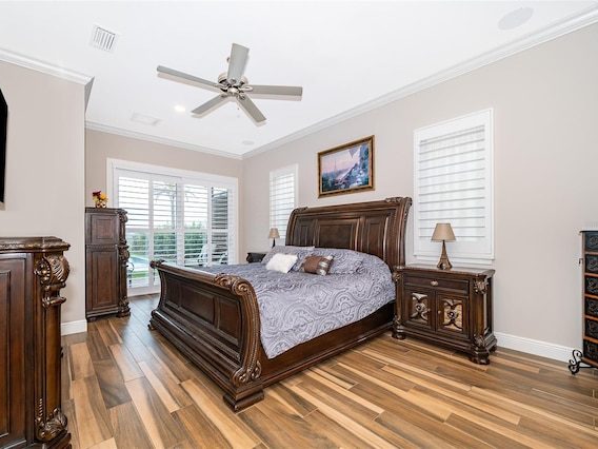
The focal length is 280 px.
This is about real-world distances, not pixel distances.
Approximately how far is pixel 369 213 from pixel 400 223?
0.49m

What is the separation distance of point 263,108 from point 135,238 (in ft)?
10.7

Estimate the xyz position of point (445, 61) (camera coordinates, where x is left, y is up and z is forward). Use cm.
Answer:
(-155, 173, 304)

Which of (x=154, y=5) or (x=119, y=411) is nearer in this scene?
(x=119, y=411)

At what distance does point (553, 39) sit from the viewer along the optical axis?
8.59ft

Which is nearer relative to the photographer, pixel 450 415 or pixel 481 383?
pixel 450 415

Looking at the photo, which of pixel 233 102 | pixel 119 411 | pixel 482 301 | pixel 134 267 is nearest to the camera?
pixel 119 411

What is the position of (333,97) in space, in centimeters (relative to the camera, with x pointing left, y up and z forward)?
(-45, 171, 377)

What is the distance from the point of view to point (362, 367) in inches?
96.6

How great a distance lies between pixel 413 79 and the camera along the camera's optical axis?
11.1 ft

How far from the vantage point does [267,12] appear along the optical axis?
226 centimetres

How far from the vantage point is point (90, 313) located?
3534 millimetres

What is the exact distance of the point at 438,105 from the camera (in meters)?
3.33

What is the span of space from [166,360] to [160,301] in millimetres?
1056

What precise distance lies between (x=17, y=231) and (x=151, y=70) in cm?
220

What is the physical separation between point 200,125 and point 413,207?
3.56m

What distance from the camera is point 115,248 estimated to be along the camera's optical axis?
3817 millimetres

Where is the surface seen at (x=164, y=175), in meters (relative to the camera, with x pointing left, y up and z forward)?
(2.60, 0.95, 5.26)

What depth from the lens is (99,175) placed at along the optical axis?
4459mm

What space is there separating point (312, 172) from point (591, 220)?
3.37 m

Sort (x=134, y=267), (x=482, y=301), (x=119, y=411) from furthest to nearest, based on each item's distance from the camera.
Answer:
(x=134, y=267)
(x=482, y=301)
(x=119, y=411)

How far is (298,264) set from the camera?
359 cm

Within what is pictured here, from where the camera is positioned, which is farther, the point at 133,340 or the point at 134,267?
the point at 134,267
